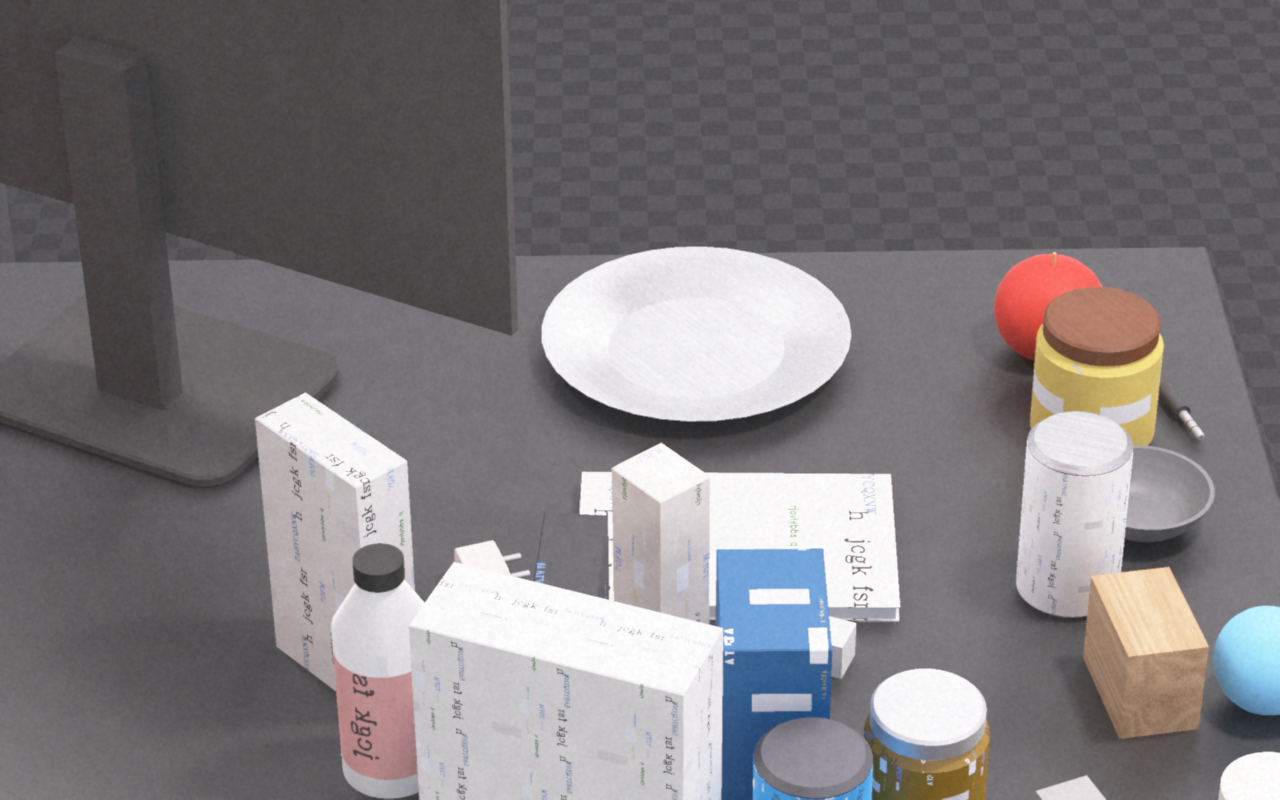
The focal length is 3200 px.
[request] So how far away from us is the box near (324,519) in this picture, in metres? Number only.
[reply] 1.92
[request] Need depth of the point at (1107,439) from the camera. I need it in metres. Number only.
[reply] 2.00
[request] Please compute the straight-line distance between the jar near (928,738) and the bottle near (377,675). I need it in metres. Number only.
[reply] 0.32
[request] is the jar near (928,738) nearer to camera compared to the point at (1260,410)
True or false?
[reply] true
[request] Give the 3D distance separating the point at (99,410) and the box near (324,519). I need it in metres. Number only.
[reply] 0.37
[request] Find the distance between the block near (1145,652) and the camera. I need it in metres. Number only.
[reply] 1.92
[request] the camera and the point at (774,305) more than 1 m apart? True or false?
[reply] true
